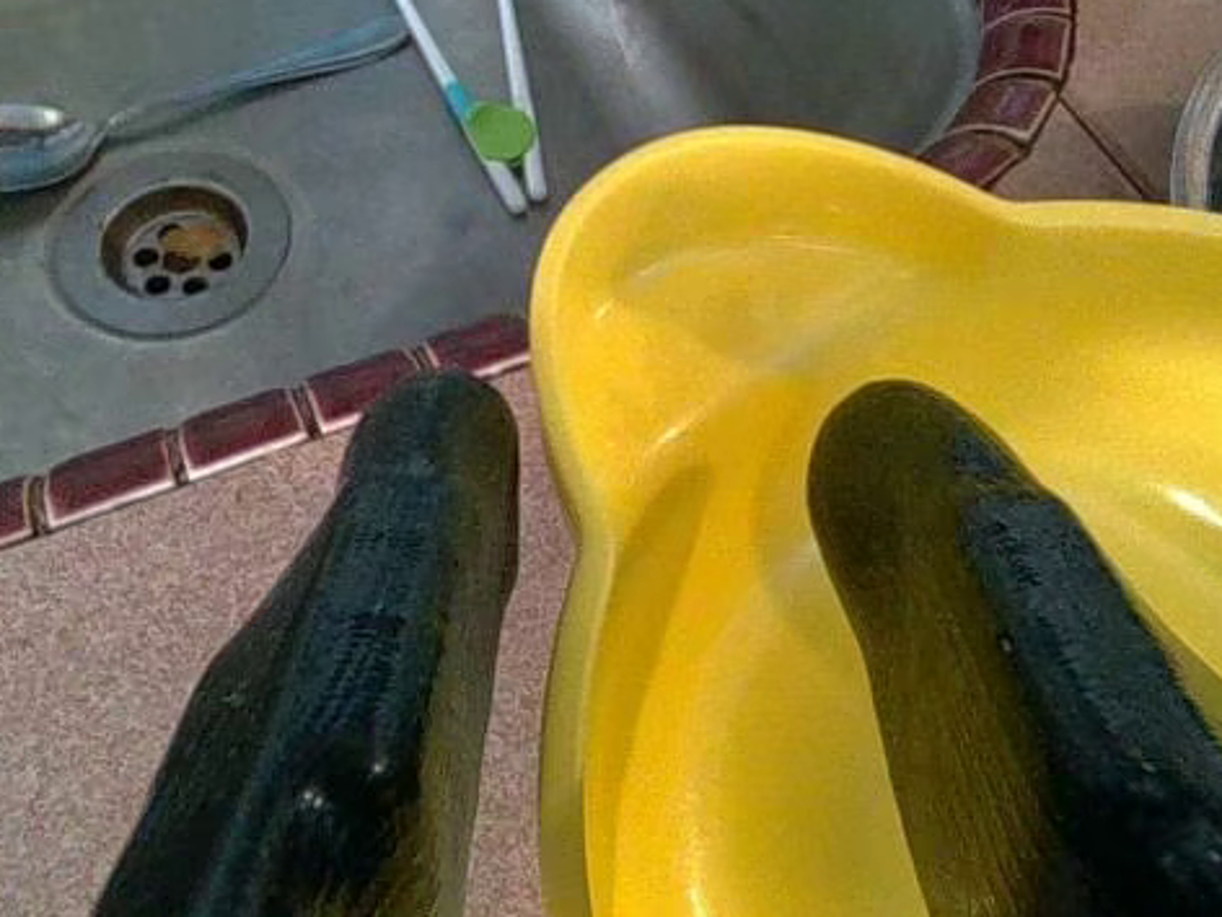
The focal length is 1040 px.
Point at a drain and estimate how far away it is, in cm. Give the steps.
Location: (172, 242)
Endpoints: (55, 284), (284, 207)
Span in pixels = sqrt((284 - 55)^2 + (284 - 207)^2) = 242 px
Physical span ≈ 8.1 cm
Depth = focal length * physical span / span in pixels = 1040 * 8.1 / 242 = 34.8 cm
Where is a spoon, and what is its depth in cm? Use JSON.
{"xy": [3, 146], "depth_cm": 36.0}
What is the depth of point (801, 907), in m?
0.12
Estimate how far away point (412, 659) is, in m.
0.06
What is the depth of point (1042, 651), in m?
0.06
